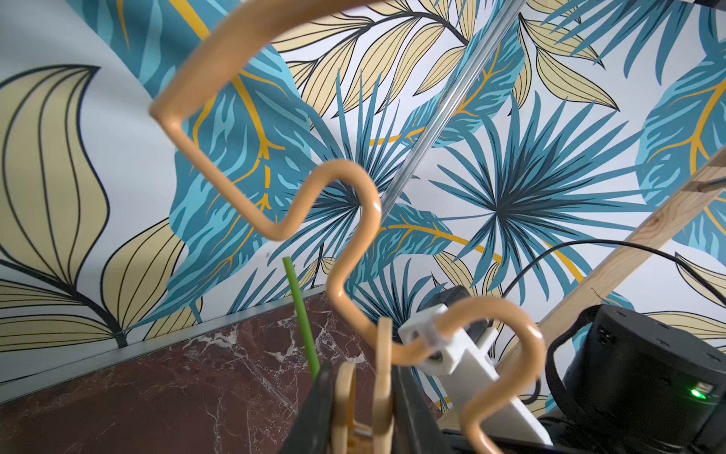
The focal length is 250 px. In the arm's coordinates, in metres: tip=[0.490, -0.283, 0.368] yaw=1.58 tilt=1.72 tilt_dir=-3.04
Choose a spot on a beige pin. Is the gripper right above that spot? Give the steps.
Beige pin: at (383, 354)
Going straight down, the gripper lands at: (362, 369)
Error right in the picture ~ 0.001 m
Error up in the picture ~ -0.004 m
Picture right, in the arm's axes = (cos(yaw), sin(yaw)) = (cos(1.58), sin(1.58)) = (-0.009, 1.000)
Picture up, in the arm's axes = (-sin(yaw), cos(yaw)) = (-1.000, -0.009)
Move = error right * picture right + error up * picture up = 0.001 * (-0.009, 1.000) + (-0.004) * (-1.000, -0.009) = (0.004, 0.001) m
Goal = tip + move = (0.490, -0.283) + (0.004, 0.001) = (0.494, -0.282) m
Distance to move = sqrt(0.004**2 + 0.001**2) = 0.004 m
Lined up (within 0.02 m)? 0.004 < 0.02, so yes
